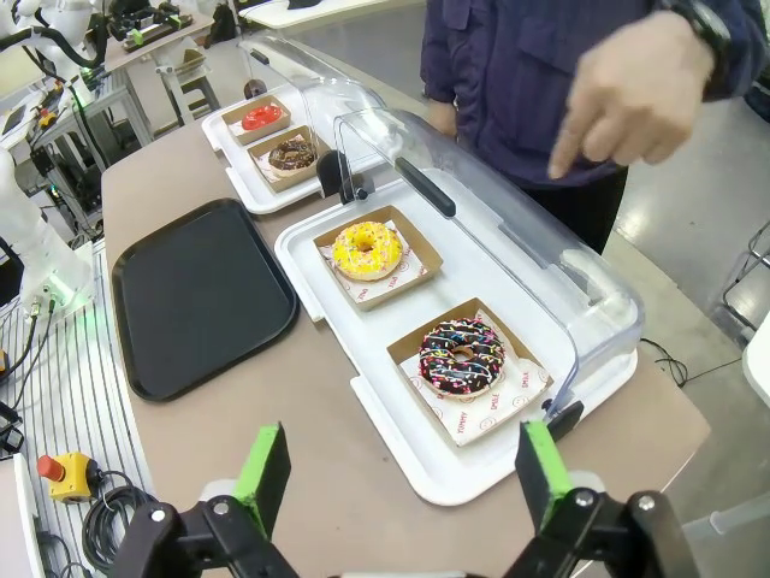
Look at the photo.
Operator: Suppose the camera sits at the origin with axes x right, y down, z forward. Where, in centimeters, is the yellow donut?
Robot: (-2.5, -6.8, 60.5)
